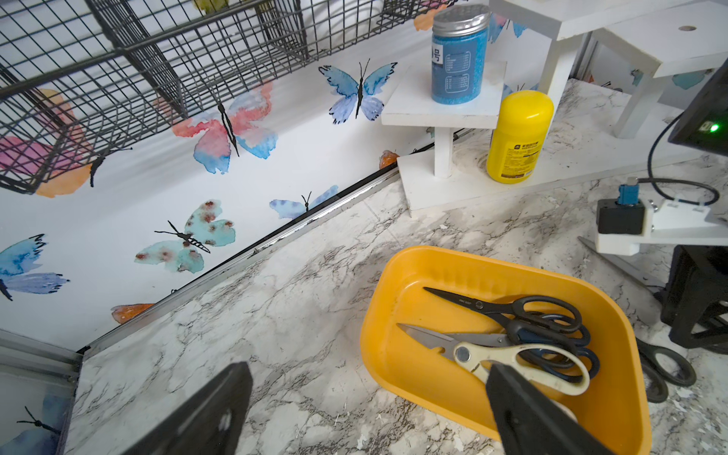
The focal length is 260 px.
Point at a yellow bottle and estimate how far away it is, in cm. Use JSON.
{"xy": [527, 106], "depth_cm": 35.6}
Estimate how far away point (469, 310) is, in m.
0.332
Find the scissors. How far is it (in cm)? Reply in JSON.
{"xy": [466, 353], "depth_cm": 29.5}
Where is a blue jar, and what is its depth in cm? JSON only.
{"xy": [461, 22], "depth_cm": 27.9}
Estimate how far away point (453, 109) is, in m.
0.331
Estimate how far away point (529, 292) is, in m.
0.300
